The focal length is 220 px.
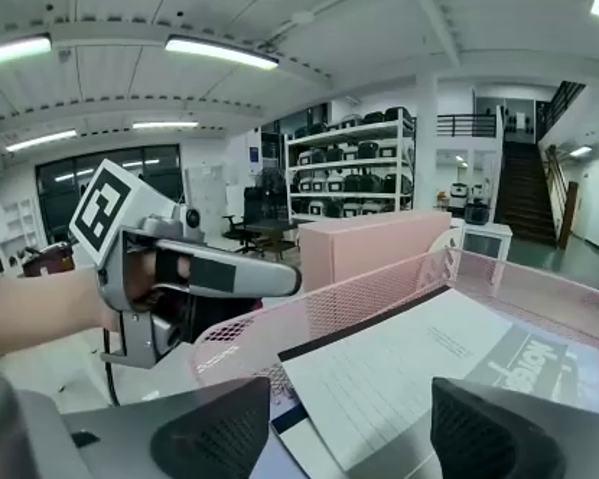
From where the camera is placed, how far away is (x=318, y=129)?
3.25 metres

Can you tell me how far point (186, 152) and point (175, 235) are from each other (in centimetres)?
634.1

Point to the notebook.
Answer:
(425, 355)

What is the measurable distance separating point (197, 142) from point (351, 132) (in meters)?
4.52

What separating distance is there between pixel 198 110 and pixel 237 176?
2.65 metres

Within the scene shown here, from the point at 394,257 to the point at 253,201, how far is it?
3.94 metres

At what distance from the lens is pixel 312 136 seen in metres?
3.21

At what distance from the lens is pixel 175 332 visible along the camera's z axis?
177 millimetres

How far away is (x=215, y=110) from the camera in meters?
4.01

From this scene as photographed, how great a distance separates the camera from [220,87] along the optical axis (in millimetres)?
3335

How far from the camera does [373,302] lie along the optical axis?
0.21 meters

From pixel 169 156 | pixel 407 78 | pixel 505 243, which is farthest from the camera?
pixel 169 156

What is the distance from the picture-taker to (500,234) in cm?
150.1

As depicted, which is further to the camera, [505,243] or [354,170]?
[354,170]

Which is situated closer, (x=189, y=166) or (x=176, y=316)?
(x=176, y=316)

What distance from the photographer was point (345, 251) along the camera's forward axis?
188 millimetres

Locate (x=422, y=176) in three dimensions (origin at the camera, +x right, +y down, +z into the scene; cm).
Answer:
(153.5, -86.0, 250.4)

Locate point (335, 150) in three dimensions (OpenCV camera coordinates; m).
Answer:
(0.498, -1.334, 3.172)
